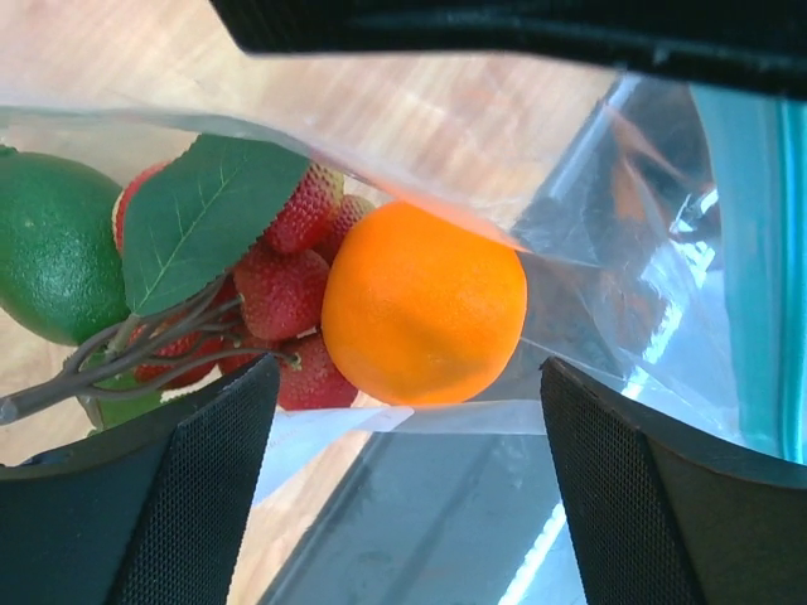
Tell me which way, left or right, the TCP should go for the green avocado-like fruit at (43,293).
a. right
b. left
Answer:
b.
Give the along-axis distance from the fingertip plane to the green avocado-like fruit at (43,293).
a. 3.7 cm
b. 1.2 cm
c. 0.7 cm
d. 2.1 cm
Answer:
a.
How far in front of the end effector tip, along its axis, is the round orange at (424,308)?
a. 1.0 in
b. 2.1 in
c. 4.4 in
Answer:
a.
